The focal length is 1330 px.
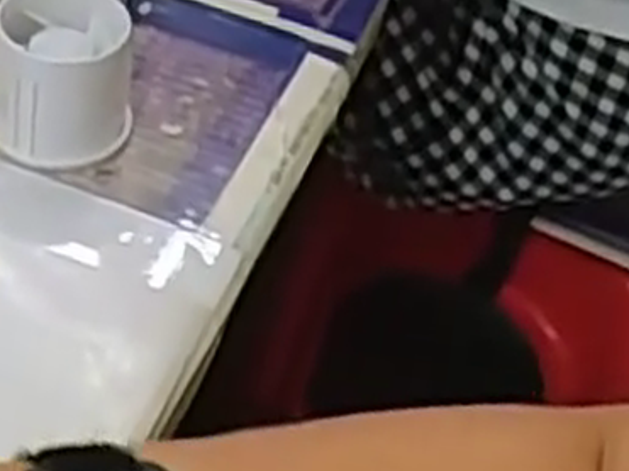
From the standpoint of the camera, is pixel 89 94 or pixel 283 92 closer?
pixel 89 94

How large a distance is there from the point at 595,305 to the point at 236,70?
0.527m

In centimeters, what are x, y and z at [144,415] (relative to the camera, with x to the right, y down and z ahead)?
(-5.6, 6.0, 44.2)

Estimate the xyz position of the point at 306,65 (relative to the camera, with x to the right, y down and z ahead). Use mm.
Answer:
(-4, -71, 568)

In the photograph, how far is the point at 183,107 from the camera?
0.537 m

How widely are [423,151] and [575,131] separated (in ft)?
0.295

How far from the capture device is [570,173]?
86.8cm

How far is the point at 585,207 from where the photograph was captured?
35.46 inches

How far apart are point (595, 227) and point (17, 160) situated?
50.6 cm

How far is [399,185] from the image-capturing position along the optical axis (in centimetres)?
89.3

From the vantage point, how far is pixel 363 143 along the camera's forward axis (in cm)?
87.4

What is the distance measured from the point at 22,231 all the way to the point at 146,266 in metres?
0.049

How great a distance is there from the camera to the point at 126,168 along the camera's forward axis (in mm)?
509

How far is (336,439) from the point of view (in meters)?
0.326

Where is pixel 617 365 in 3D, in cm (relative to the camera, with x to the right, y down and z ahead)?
(22.4, 9.8, 106.3)

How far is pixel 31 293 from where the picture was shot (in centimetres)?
46.8

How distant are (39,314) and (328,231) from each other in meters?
0.535

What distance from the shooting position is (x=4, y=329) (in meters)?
0.458

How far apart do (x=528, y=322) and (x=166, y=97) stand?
55.2 cm
